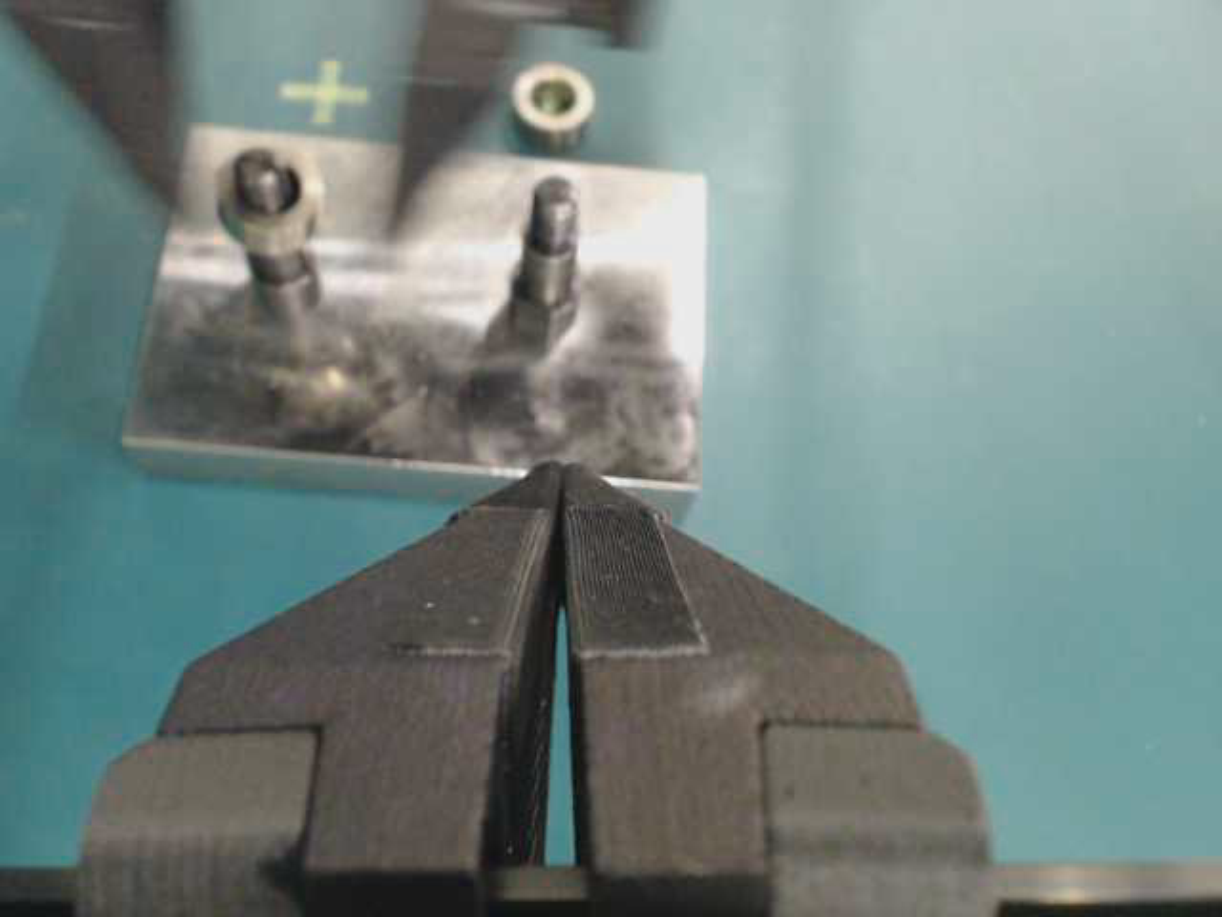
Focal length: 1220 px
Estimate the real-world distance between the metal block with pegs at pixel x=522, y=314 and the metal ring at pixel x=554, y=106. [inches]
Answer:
around 3.7 in
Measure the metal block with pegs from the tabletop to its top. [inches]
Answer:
around 3.1 in
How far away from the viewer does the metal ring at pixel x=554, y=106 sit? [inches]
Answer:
around 15.2 in
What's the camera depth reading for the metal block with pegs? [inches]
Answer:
around 12.9 in
